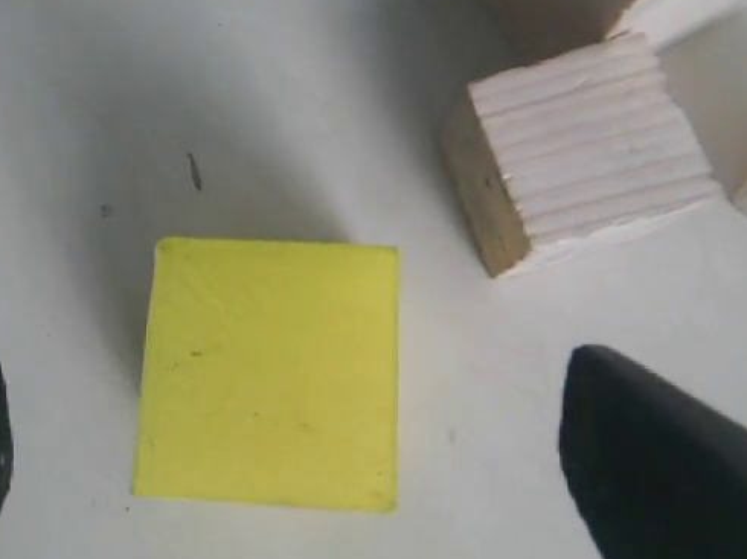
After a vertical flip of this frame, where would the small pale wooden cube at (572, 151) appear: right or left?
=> right
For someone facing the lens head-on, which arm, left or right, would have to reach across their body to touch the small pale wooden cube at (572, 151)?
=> right
